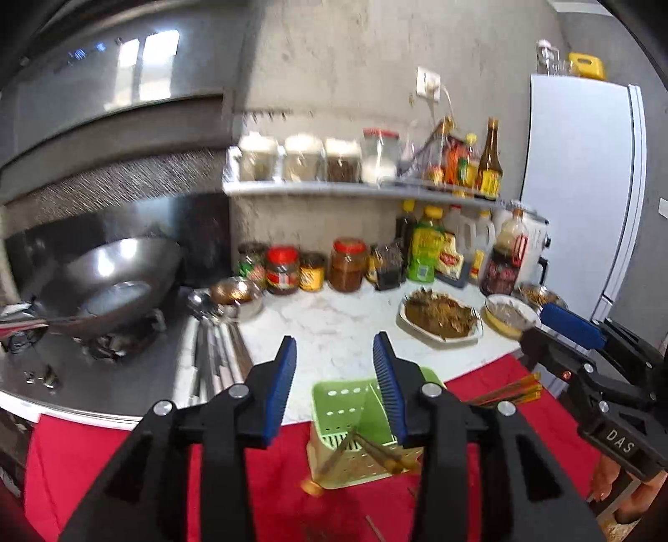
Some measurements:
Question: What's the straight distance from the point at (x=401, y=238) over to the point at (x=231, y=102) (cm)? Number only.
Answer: 56.7

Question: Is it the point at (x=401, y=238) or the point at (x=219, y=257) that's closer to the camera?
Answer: point at (x=219, y=257)

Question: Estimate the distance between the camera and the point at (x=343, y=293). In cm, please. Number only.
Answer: 69.0

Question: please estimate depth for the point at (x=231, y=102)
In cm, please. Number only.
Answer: 41.9

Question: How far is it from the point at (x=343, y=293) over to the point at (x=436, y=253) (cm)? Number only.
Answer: 31.3

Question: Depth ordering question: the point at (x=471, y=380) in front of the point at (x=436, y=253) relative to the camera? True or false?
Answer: true

